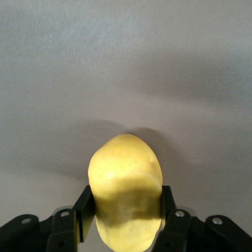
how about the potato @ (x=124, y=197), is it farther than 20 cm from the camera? No
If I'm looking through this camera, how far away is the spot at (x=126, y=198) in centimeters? 13.5
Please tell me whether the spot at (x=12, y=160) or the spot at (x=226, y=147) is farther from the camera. spot at (x=12, y=160)
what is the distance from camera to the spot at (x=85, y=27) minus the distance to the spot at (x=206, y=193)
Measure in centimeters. -2.6
